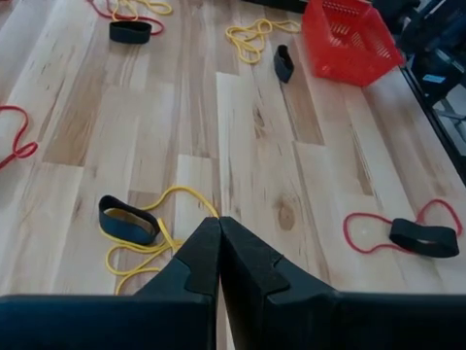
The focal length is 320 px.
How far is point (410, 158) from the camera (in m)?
0.39
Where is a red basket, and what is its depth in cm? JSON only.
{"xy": [352, 52], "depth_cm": 40.2}
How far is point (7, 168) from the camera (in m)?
0.28
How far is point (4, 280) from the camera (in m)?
0.23
